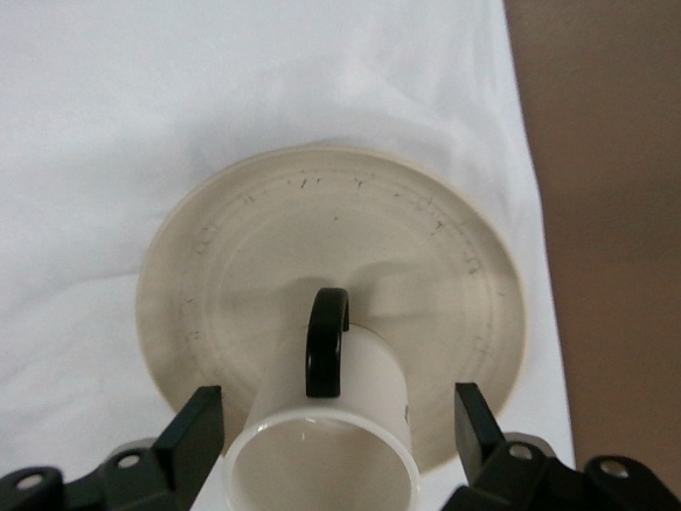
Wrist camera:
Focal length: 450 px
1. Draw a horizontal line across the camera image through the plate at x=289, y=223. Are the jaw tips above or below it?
below
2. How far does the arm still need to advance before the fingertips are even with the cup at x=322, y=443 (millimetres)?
122
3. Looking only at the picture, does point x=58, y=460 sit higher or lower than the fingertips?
lower
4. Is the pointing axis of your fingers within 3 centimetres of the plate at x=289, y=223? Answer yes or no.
no
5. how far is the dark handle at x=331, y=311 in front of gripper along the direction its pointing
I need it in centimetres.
6.5
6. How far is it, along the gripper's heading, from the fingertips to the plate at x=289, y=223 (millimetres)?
109
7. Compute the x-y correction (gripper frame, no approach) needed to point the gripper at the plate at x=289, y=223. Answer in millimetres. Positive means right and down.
(-35, -52)
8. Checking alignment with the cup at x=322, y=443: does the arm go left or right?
left
